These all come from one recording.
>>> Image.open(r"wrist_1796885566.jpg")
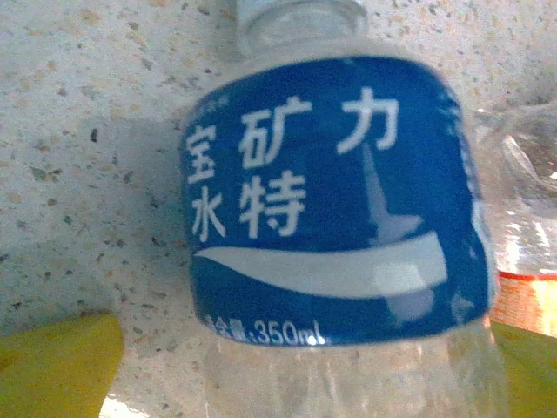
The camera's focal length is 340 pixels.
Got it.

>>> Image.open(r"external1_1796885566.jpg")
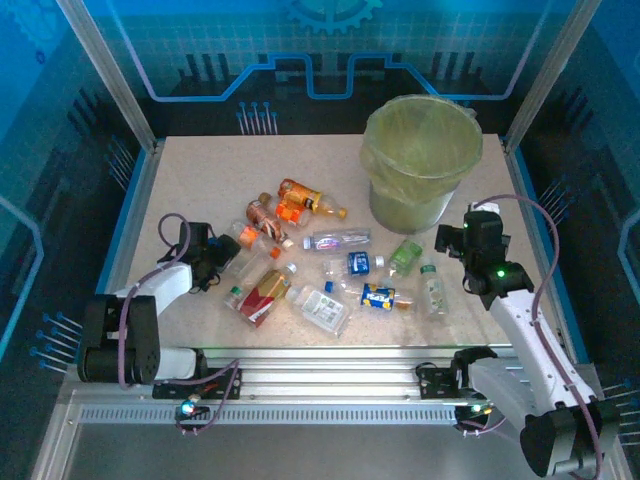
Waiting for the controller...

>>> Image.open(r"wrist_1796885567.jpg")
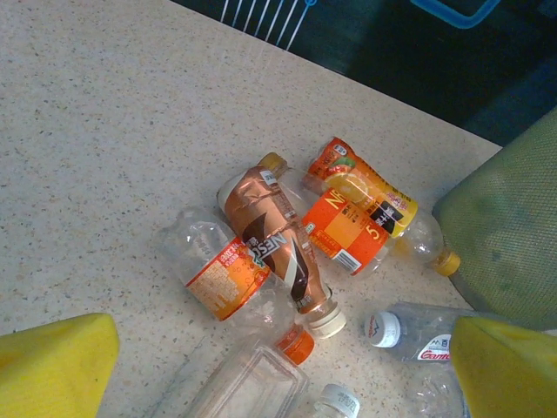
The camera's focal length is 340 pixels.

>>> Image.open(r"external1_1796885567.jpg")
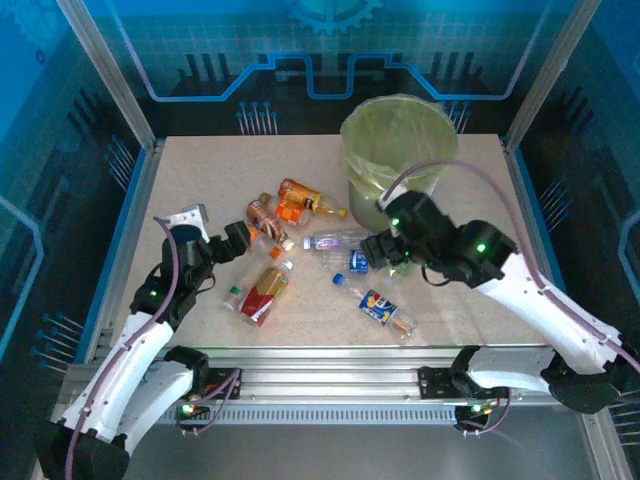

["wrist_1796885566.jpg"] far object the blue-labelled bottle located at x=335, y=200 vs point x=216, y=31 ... Point x=216, y=31
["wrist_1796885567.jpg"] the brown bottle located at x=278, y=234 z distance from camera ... 292 mm
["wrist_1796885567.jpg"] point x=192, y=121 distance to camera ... 392 mm
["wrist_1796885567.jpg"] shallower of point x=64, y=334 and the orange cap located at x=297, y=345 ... Point x=64, y=334
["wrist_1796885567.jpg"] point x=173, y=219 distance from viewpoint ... 321 mm
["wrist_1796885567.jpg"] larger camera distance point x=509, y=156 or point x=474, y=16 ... Point x=474, y=16
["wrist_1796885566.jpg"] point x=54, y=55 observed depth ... 80 mm
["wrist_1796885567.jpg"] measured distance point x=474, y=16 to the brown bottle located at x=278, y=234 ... 461 mm
